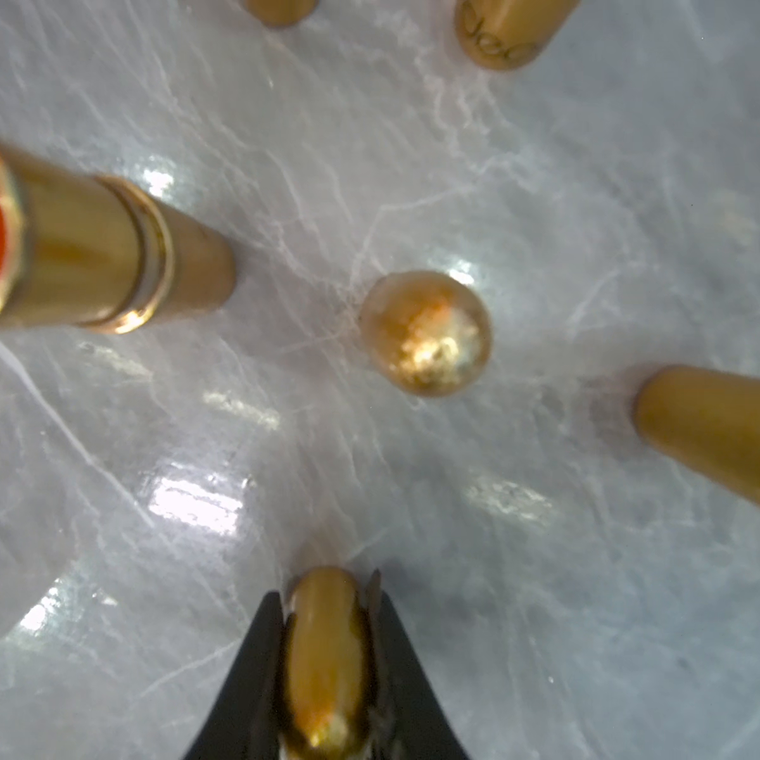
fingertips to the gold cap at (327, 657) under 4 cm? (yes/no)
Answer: Yes.
